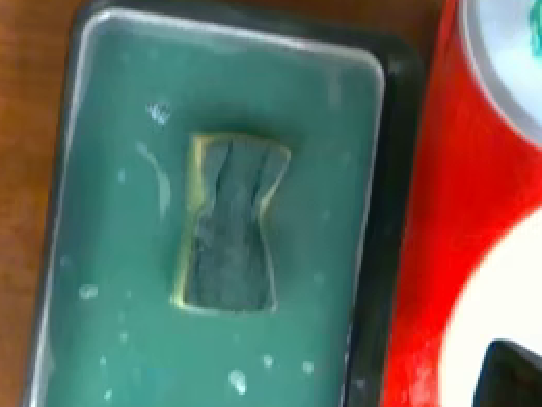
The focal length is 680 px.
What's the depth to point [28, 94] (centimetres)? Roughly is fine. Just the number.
34
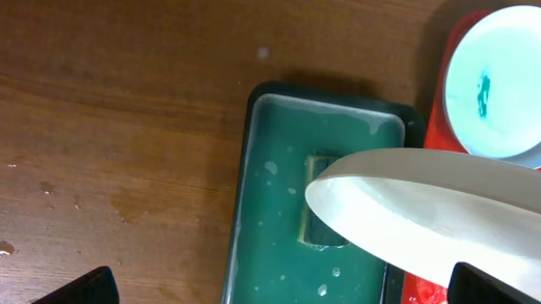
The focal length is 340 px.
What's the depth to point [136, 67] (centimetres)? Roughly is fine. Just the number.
36
